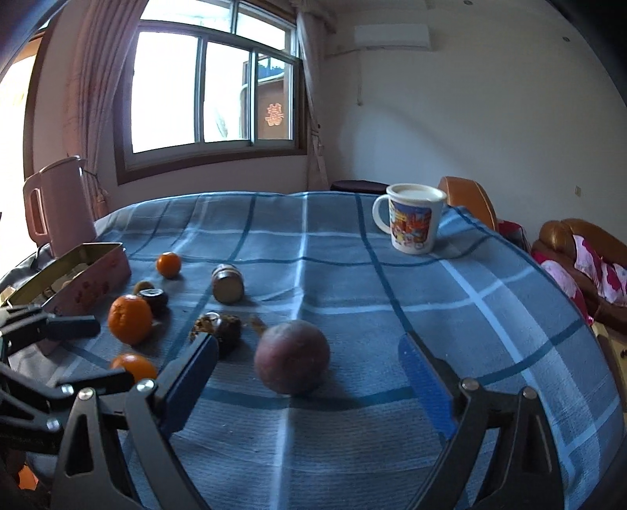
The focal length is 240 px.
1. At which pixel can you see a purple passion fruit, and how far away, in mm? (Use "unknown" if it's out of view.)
[292, 356], 131 mm
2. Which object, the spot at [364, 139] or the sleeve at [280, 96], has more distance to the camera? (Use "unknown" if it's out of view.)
unknown
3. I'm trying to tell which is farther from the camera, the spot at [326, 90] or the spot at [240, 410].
Farther: the spot at [326, 90]
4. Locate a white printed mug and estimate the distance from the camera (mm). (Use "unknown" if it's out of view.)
[412, 218], 322 mm
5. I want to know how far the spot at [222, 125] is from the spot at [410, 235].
Approximately 1740 mm.
